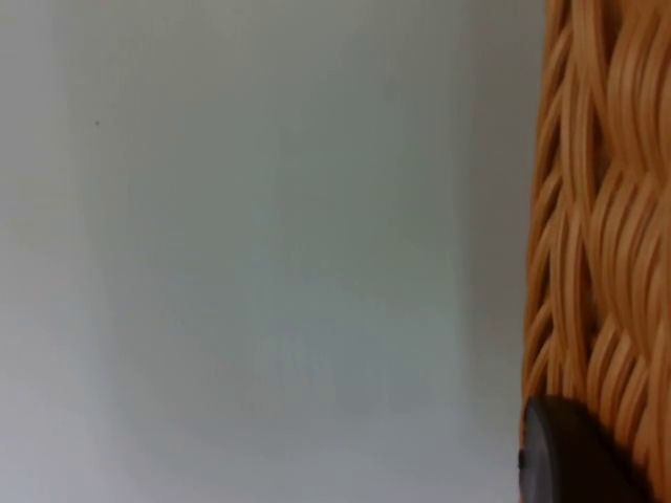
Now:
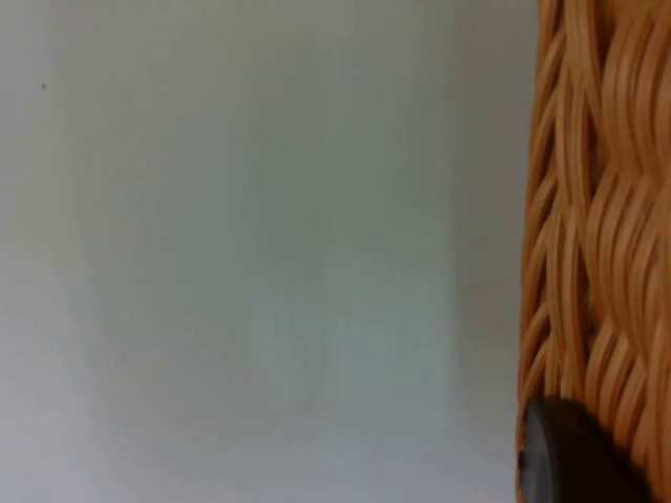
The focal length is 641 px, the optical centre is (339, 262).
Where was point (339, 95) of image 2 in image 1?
[351, 114]
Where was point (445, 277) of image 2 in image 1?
[456, 284]
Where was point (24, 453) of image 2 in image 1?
[61, 450]
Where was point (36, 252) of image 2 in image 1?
[72, 261]
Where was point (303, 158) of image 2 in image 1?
[318, 173]
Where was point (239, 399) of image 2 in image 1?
[260, 401]
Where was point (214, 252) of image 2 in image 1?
[235, 261]
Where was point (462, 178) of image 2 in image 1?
[471, 190]
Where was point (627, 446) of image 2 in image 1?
on the gripper
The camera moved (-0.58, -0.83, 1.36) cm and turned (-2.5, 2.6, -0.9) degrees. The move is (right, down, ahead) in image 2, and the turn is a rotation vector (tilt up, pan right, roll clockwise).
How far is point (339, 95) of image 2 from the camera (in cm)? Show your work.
Match in image 1: (351, 114)
Lens distortion: small
Without the rotation = (351, 114) rotated by (2.5, -2.6, 0.9) degrees = (324, 84)
Shift in x = 324 - 339 = -15 px
Pixels from centre = 324 - 339 = -15 px
Depth = (focal length · move right - pixels from centre · move ahead) / shift = (641 · (-0.58) - (-15) · 1.36) / (-15) = (-371.78 - (-20.4)) / (-15) = -351.38 / (-15) = 23.4 cm
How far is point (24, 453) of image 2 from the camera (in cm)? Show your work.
Match in image 1: (61, 450)
Lens distortion: small
Without the rotation = (61, 450) rotated by (2.5, -2.6, 0.9) degrees = (26, 419)
Shift in y = 419 - 453 = -34 px
Pixels from centre = 419 - 262 = 157 px
Depth = (focal length · move down - pixels from centre · move ahead) / shift = (641 · (-0.83) - 157 · 1.36) / (-34) = (-532.03 - 213.52) / (-34) = -745.55 / (-34) = 21.9 cm
